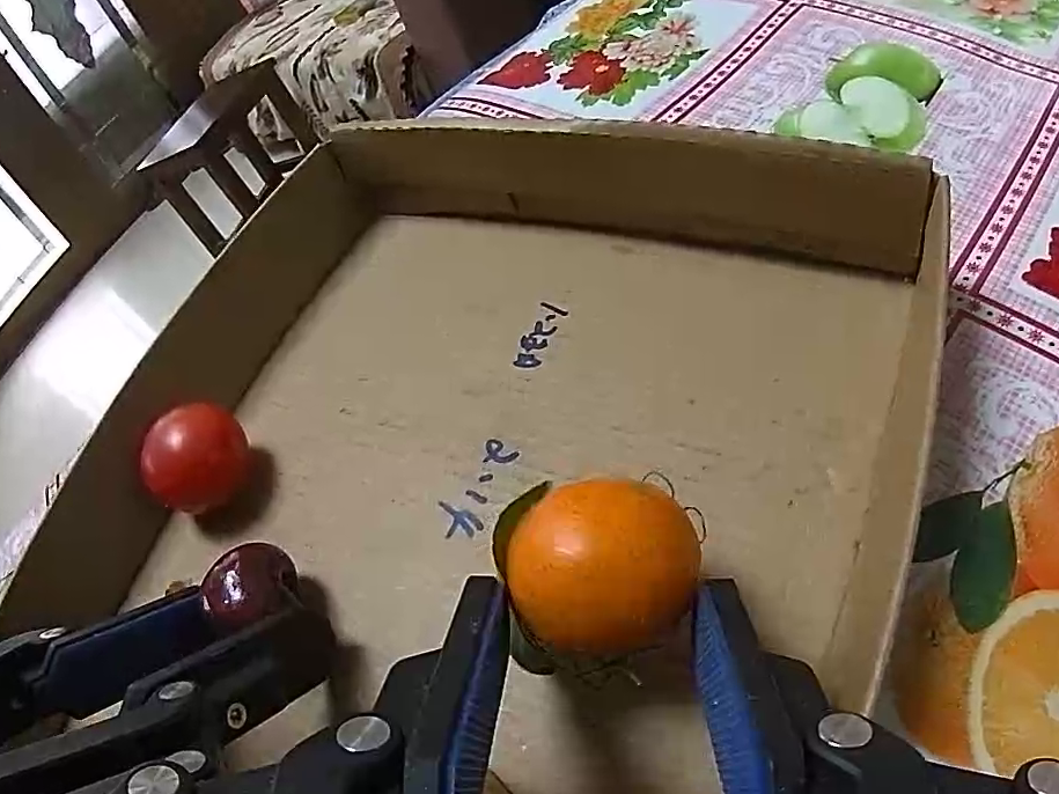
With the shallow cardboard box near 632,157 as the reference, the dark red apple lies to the left in the picture.
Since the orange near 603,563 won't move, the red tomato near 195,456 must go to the right in the image to meet it.
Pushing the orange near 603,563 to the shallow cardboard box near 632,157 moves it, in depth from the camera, farther
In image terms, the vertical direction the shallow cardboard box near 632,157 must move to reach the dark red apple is down.
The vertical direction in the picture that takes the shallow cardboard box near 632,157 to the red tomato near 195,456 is down.
